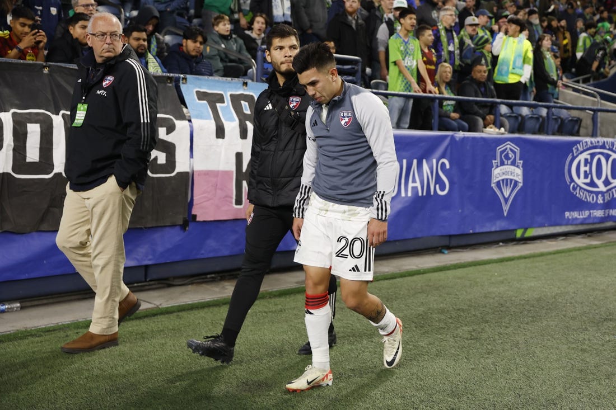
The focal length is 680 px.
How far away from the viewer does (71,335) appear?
16.4 feet

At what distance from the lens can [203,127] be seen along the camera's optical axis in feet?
21.5

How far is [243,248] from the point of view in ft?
23.0

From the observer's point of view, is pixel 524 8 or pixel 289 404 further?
pixel 524 8

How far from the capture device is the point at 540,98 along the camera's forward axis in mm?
14109

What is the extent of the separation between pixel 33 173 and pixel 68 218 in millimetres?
1105

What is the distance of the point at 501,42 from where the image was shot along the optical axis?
44.8ft

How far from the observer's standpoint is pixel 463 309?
594 cm

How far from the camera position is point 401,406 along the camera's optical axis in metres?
3.68

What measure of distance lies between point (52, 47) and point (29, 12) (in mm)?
523

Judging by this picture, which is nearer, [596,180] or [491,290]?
[491,290]

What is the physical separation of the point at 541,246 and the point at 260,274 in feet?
20.9

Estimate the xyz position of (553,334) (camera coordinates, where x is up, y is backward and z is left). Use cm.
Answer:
(-98, -514, -185)

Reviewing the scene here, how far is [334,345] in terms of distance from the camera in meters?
4.80

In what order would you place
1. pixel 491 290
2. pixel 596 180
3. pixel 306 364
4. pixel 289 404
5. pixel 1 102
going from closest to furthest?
pixel 289 404
pixel 306 364
pixel 1 102
pixel 491 290
pixel 596 180

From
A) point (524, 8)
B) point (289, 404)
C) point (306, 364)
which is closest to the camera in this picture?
point (289, 404)

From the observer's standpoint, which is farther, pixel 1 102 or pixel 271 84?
pixel 1 102

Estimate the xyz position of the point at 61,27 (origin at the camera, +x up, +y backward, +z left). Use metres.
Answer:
(1.95, -7.50, 2.70)

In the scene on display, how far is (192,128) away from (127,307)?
2090 mm

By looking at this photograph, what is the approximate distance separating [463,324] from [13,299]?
146 inches

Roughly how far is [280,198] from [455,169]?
16.7ft

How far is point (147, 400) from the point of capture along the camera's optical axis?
12.3 feet

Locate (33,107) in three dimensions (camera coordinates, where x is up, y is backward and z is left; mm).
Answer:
(817, -5699, 2289)
